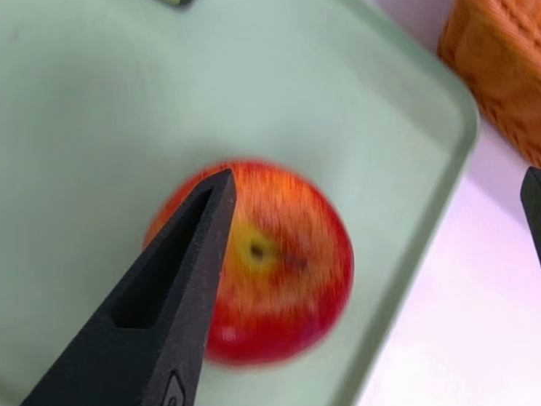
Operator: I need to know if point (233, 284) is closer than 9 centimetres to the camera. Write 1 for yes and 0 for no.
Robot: 0
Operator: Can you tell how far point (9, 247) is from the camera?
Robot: 20.4 centimetres
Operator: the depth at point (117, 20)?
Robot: 24.2 centimetres
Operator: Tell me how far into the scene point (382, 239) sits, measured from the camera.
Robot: 25.2 centimetres
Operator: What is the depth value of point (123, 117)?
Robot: 23.0 centimetres
